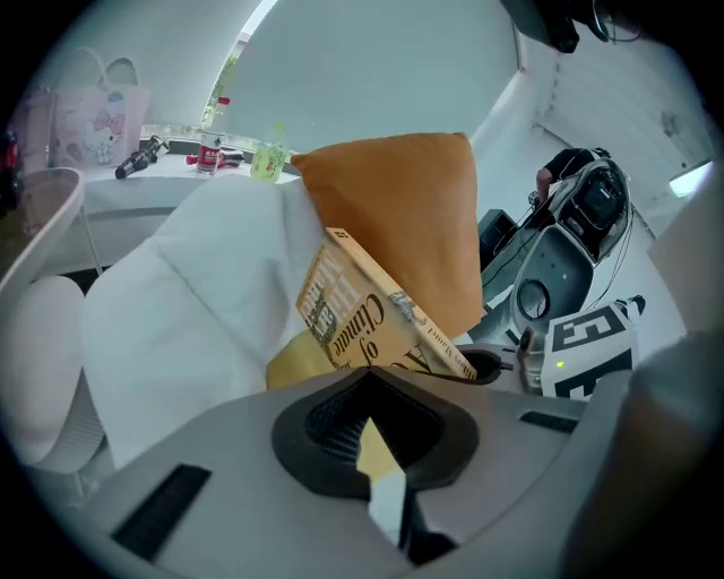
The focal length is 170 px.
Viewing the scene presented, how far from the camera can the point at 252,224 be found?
25.2 centimetres

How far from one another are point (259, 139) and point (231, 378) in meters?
0.796

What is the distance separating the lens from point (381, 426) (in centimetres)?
9.2

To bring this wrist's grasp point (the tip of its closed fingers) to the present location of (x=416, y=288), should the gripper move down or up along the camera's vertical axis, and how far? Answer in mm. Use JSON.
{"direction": "up", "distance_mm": 46}

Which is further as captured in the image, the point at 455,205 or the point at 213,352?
the point at 455,205

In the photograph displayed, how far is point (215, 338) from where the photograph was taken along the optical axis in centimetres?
18.4

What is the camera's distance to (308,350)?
330mm

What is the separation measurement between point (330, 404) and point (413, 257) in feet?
0.893

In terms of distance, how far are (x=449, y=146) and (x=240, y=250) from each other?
0.452 metres

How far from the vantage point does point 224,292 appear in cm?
21.6

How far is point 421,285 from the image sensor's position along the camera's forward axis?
1.030ft

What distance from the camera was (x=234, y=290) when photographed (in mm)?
231

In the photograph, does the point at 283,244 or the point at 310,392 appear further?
the point at 283,244

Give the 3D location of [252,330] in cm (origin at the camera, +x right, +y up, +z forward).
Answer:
(-19.4, -7.9, 26.0)

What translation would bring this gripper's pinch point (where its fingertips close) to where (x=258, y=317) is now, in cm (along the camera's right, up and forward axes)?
(-19.5, -0.3, 16.0)

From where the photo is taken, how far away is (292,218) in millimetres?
325

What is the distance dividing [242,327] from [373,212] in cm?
29.2

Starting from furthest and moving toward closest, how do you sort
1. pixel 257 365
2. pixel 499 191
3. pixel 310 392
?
pixel 499 191 > pixel 257 365 > pixel 310 392

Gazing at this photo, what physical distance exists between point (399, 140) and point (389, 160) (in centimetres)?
6.0

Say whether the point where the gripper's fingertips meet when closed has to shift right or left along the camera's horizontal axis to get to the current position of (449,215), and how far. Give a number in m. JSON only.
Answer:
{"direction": "right", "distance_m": 0.156}

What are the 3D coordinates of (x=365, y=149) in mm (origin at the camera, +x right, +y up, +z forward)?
(2, 242, 257)

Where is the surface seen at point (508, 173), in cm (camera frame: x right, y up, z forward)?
(198.3, 154.3, 167.5)

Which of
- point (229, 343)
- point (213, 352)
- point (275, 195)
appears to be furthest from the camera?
point (275, 195)

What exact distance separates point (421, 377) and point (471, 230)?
0.356m

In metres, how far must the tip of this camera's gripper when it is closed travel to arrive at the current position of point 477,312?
0.402

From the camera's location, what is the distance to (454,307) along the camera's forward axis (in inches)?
13.60

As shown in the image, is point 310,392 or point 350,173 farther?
point 350,173
